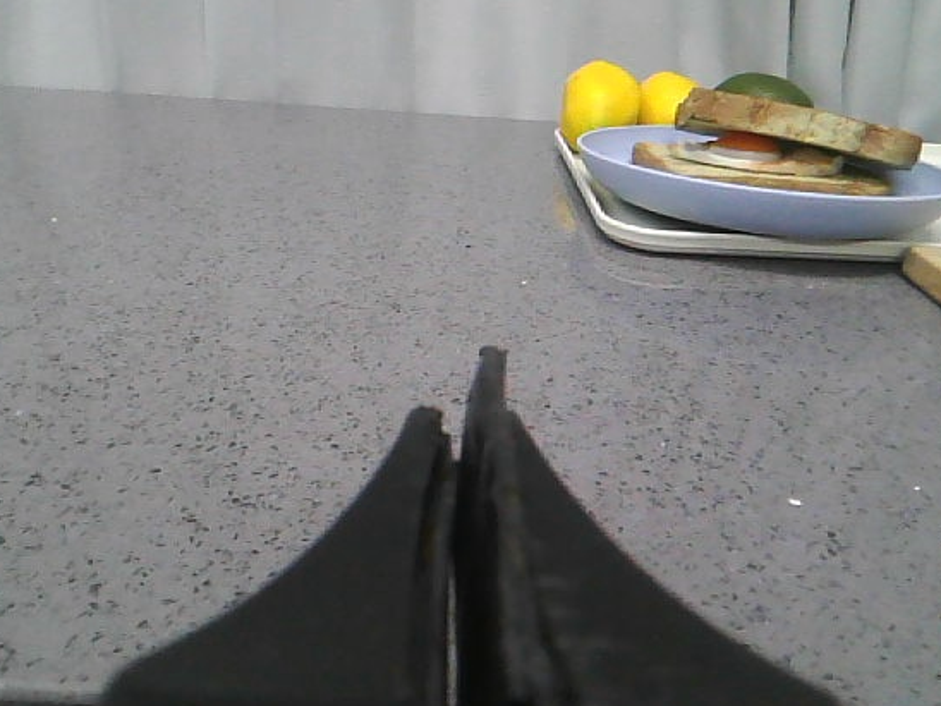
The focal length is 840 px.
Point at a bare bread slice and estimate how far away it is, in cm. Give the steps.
Position in the image: (708, 110)
Endpoints: (680, 105), (920, 148)
Size in pixels = √((920 − 680)² + (148 − 105)²) = 244 px
Real size ≈ 13.7 cm
Distance from the camera = focal length × real size / size in pixels = 840 × 13.7 / 244 = 47.2 cm
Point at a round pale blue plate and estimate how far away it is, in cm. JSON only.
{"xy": [735, 205], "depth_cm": 43.2}
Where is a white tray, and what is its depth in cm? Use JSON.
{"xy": [625, 222], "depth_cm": 49.2}
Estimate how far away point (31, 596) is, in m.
0.21
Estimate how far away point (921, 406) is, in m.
0.33
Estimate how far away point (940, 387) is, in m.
0.34
